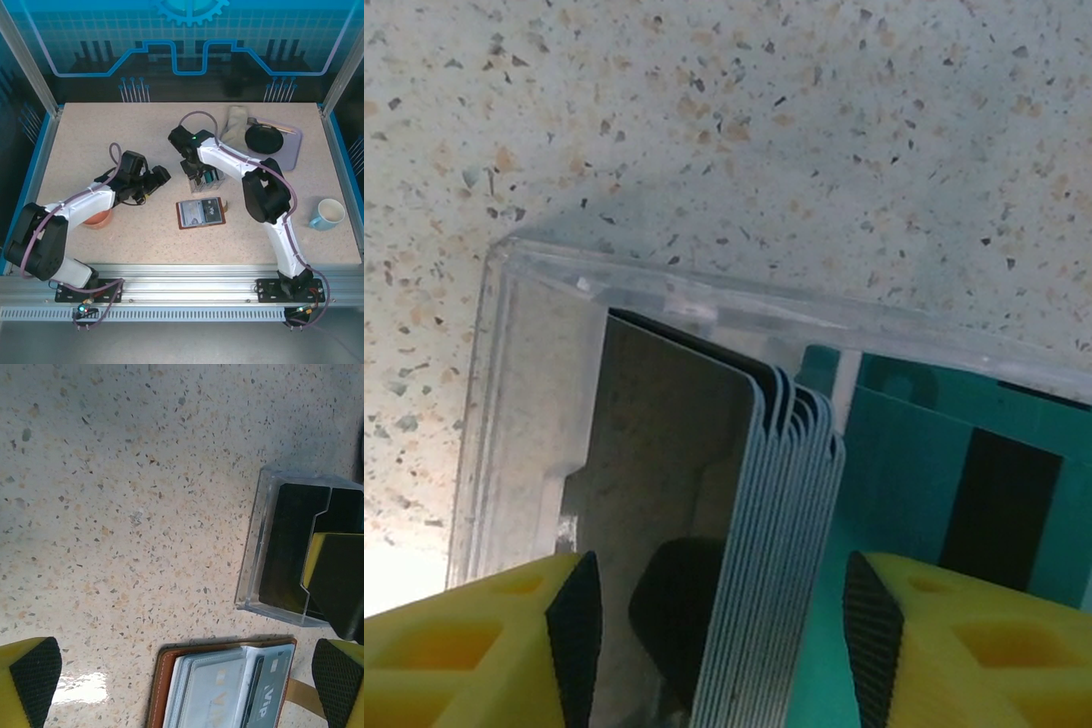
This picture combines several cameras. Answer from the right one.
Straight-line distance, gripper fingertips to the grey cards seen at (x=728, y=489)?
24 millimetres
